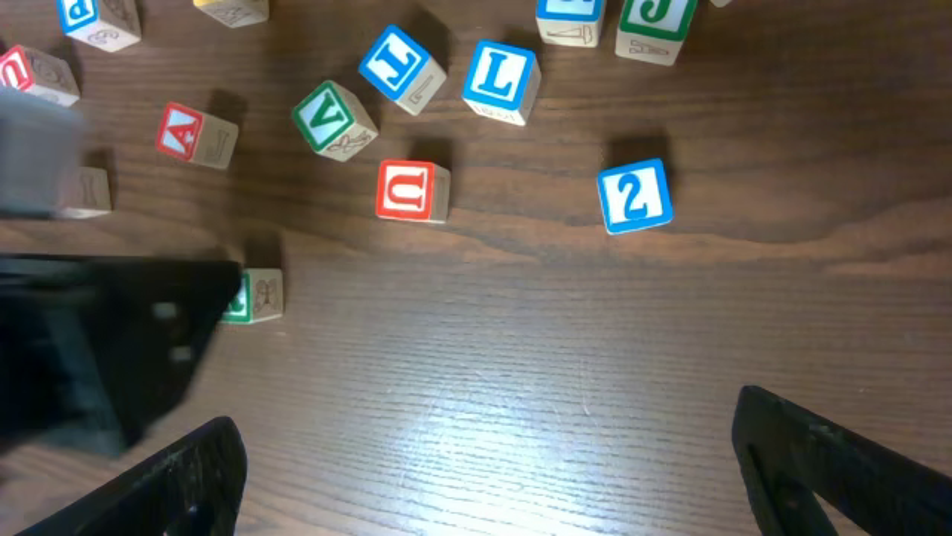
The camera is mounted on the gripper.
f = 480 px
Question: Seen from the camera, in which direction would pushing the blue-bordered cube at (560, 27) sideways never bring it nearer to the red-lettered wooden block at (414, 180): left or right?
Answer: Right

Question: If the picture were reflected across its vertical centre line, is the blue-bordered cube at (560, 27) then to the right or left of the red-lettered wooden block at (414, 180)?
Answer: Left

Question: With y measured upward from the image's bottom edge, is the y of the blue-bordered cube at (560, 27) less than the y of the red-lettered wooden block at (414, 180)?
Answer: No

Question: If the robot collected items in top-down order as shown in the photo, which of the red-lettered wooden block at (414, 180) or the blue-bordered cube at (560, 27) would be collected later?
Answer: The red-lettered wooden block

